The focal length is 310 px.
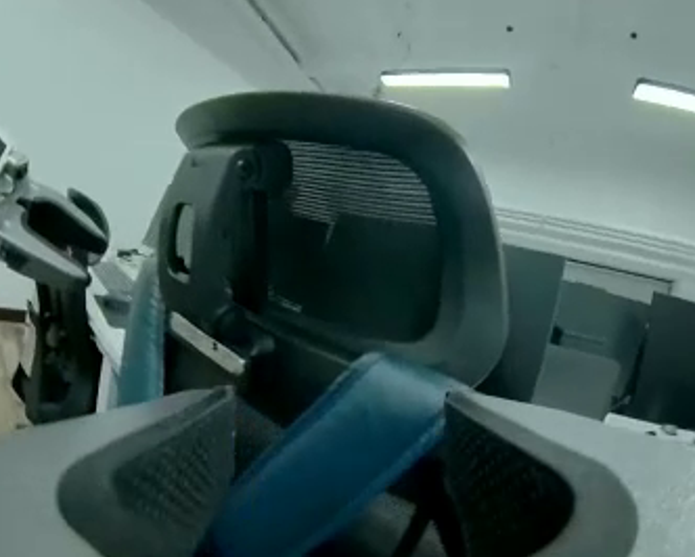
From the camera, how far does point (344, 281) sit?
215 mm

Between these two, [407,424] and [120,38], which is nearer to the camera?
[407,424]

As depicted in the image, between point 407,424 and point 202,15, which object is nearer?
point 407,424

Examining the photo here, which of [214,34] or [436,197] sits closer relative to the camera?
[436,197]

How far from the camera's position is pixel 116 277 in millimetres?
1077

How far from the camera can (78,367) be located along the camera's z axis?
2.263 ft

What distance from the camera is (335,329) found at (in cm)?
21.4

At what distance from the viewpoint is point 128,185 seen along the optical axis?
1967 millimetres

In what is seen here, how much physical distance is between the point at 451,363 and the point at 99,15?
2.666m

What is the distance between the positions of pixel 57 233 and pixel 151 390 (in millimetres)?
214

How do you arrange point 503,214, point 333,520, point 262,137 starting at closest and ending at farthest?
point 333,520, point 262,137, point 503,214

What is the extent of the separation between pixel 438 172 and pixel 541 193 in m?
3.157

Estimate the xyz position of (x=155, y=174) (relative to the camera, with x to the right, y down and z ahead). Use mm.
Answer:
(-1489, -780, 2131)

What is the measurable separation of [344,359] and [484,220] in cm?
11.6

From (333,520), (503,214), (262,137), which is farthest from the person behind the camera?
(503,214)

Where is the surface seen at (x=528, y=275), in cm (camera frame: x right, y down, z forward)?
(34.2, -0.1, 55.6)

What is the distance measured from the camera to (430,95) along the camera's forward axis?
9.726 ft

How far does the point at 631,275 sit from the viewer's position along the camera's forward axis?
7.992 ft

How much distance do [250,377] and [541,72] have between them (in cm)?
325.1

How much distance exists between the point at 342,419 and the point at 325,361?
0.038m

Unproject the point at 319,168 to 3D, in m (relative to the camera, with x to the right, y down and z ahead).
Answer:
(-0.018, -0.071, 0.195)

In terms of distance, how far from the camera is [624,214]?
2.251m

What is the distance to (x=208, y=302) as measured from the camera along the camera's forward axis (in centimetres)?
18.6
